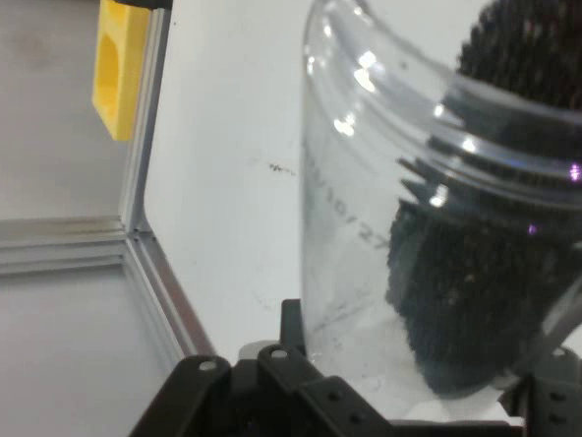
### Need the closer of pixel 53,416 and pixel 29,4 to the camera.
pixel 53,416

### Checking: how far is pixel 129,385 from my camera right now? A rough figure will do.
30in

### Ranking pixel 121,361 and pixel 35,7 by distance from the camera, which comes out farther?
pixel 35,7

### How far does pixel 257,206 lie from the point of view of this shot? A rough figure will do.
20in

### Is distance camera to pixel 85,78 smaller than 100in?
yes

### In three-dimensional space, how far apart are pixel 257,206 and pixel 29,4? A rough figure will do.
52in

